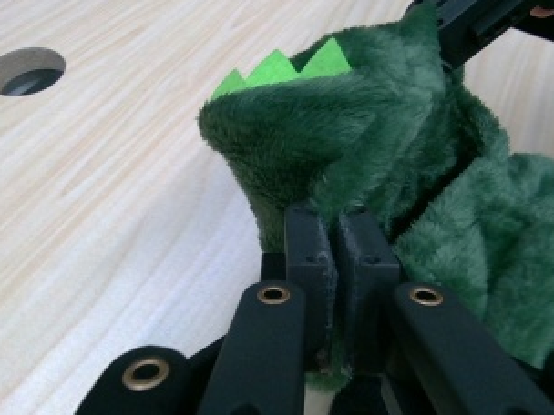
- Tell me how far into the scene the spot at column 456, row 239 sits, measured from the camera.
- 9.7 cm.
- Tell me how far into the scene the spot at column 186, row 212 sits, measured from the camera.
- 21.5 cm.
- Tell me how far into the scene the spot at column 261, row 395 sits, measured from the camera.
- 5.0 cm.
- Tell me how far into the scene the spot at column 421, row 253 sits, measured from the camera.
- 9.6 cm.
- Tell me how far into the scene the spot at column 407, row 406 sits, measured from the camera.
- 6.7 cm.
